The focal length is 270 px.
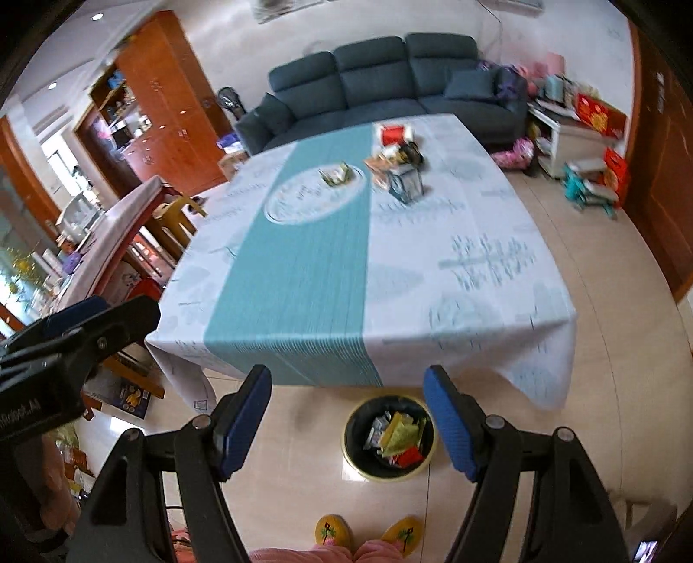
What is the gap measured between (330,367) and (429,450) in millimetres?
449

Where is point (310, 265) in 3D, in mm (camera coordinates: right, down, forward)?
(-50, -45, 356)

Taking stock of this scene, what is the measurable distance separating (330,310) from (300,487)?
78.2 cm

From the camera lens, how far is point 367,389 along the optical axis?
886 mm

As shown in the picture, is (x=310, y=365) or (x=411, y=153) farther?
(x=411, y=153)

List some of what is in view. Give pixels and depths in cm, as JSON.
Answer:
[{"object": "green-yellow wrapper", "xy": [336, 173], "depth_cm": 48.0}, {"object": "teal carton", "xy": [406, 182], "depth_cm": 35.2}]

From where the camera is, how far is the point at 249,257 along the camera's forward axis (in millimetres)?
409

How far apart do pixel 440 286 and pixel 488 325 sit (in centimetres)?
7.0

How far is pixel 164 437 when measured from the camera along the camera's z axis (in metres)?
0.066

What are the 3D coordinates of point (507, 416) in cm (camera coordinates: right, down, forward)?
(52.3, 38.4, 68.9)

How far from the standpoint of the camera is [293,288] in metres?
0.340

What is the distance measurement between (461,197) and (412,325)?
0.232m

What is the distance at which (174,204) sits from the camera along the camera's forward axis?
1422mm

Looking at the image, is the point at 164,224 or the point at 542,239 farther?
the point at 164,224

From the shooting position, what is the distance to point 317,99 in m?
1.681

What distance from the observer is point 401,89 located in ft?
5.091

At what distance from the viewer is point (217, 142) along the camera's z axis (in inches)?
79.08

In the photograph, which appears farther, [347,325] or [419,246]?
[419,246]
